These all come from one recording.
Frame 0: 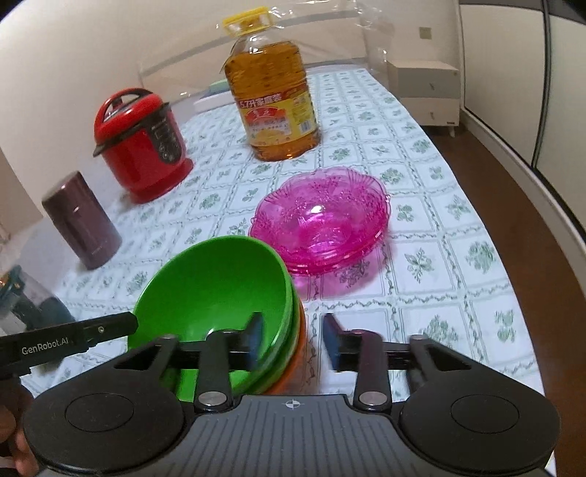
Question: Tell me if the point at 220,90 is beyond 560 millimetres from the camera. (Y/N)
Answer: Y

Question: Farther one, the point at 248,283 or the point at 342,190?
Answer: the point at 342,190

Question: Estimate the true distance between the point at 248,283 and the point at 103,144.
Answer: 577 millimetres

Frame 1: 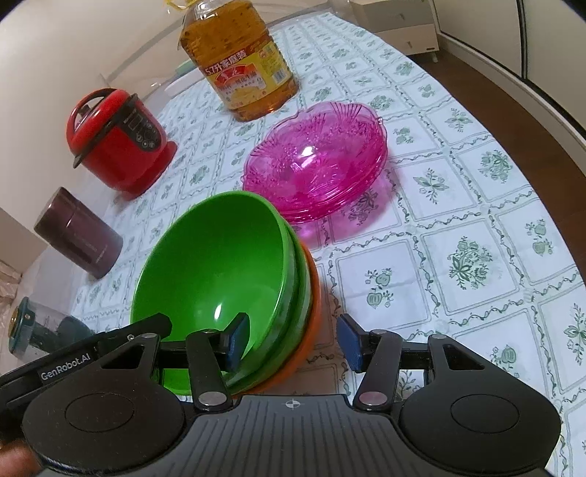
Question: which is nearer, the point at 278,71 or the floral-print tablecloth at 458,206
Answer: the floral-print tablecloth at 458,206

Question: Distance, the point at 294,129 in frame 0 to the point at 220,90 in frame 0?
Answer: 912 millimetres

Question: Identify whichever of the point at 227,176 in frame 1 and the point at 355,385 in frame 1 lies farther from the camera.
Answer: the point at 227,176 in frame 1

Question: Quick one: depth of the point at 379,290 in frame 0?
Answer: 303 millimetres

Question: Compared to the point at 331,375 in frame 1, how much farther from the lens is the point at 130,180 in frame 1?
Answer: 350 millimetres

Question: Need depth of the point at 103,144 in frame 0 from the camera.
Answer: 501 millimetres

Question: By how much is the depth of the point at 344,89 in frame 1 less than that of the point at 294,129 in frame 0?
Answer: 112 millimetres

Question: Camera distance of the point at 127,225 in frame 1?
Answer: 541 millimetres

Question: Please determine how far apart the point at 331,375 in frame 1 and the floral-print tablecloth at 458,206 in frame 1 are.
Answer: 208 millimetres

